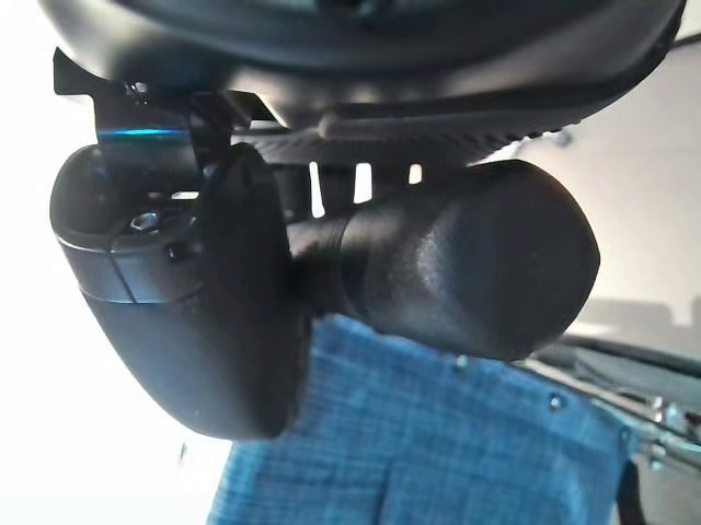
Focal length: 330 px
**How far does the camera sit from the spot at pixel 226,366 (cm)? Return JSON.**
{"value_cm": 7.0}

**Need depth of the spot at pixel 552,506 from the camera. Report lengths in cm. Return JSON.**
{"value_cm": 24.4}

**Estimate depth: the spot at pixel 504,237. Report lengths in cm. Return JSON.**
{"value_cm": 6.2}

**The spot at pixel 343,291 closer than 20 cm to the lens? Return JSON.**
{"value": true}

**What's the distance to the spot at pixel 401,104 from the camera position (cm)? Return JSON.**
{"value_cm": 5.5}

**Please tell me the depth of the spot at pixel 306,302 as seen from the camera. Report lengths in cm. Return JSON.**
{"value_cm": 9.1}

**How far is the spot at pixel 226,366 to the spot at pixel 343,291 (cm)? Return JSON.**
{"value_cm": 3.1}

